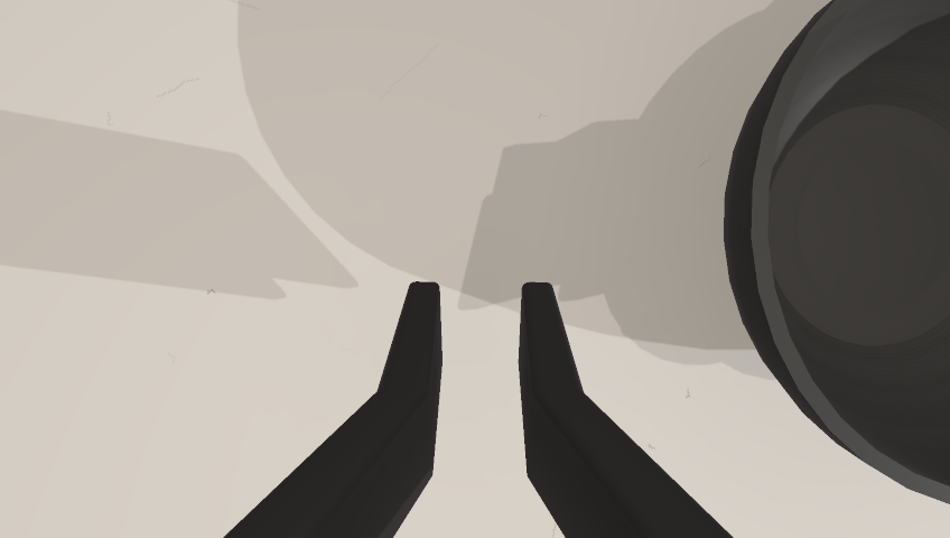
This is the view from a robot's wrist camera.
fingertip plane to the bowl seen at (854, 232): 0.033 m.
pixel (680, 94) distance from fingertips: 0.074 m.
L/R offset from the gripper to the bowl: 0.088 m right.
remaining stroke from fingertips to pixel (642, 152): 0.041 m.
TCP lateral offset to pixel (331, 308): 0.033 m left.
